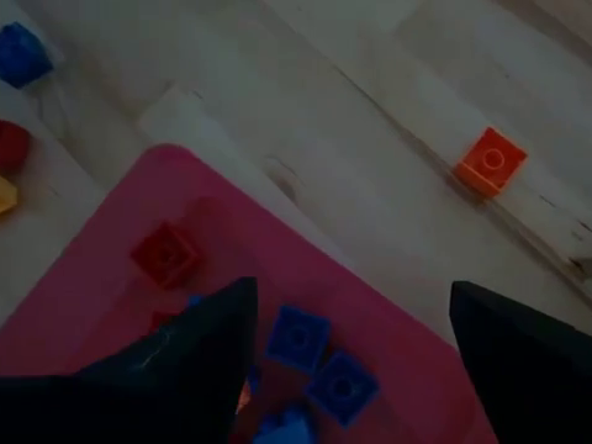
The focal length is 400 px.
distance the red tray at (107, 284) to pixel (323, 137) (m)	0.181
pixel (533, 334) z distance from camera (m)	0.069
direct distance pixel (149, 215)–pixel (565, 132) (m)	0.295
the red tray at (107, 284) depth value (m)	0.283
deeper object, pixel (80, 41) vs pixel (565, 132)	pixel (80, 41)
